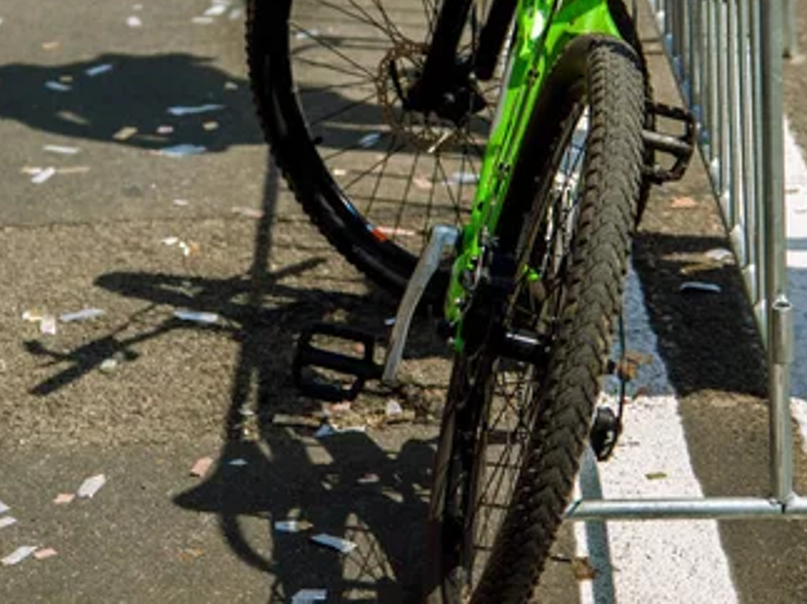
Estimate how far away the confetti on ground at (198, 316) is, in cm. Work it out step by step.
Endpoints: (172, 313), (219, 320)
True size ≈ 10.7 cm
Size in pixels = √((219 - 172)² + (320 - 313)²) = 48 px
Focal length ≈ 2190 px
Depth = focal length · true size / size in pixels = 2190 · 10.7 / 48 = 488.2 cm
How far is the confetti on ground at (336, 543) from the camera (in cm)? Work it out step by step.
Endpoints: (313, 535), (354, 550)
True size ≈ 8.0 cm
Size in pixels = √((354 - 313)² + (550 - 535)²) = 44 px
Depth = focal length · true size / size in pixels = 2190 · 8.0 / 44 = 398.2 cm
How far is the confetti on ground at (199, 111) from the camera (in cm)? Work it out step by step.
Endpoints: (167, 112), (224, 108)
True size ≈ 16.4 cm
Size in pixels = √((224 - 167)² + (112 - 108)²) = 57 px
Depth = focal length · true size / size in pixels = 2190 · 16.4 / 57 = 630.1 cm
